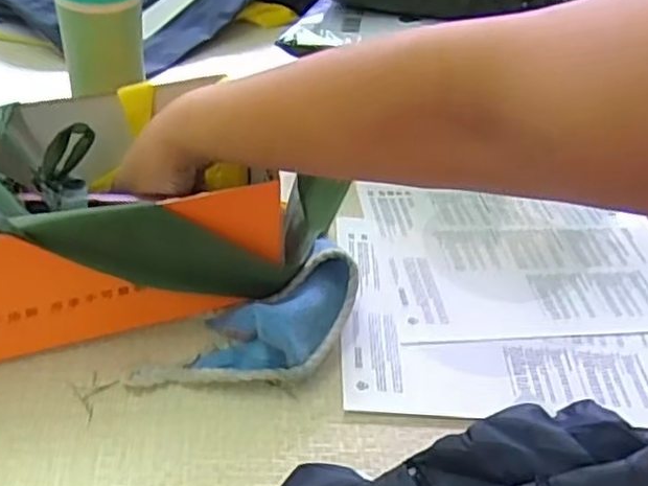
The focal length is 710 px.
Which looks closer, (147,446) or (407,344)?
(147,446)

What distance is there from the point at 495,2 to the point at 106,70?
0.393 metres

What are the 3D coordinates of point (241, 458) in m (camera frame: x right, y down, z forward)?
(-0.054, 0.143, 0.462)

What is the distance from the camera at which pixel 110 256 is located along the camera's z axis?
45.0 cm

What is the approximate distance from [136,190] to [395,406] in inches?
9.47

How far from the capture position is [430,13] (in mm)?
750

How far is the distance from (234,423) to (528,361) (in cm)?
23.6

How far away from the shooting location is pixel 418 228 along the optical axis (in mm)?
664

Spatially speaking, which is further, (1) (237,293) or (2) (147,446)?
(1) (237,293)

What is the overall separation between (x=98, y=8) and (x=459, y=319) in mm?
387

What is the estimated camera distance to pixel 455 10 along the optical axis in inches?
29.44

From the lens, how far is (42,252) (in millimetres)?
434

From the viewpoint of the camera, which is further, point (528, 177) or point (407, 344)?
point (407, 344)

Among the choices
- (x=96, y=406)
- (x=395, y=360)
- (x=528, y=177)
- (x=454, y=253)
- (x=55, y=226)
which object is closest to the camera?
(x=528, y=177)

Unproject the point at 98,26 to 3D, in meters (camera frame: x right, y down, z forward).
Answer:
(-0.188, -0.181, 0.590)

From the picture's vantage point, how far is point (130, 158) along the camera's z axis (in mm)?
477

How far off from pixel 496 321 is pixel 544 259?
103 mm

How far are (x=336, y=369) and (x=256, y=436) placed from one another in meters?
0.082

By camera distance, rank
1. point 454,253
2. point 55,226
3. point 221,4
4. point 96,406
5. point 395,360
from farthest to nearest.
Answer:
1. point 221,4
2. point 454,253
3. point 395,360
4. point 96,406
5. point 55,226

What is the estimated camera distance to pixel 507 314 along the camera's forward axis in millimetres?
593

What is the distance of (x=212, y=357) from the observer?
501 mm

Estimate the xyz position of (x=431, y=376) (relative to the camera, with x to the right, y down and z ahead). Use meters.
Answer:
(0.080, 0.100, 0.528)

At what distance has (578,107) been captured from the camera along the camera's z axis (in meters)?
0.312
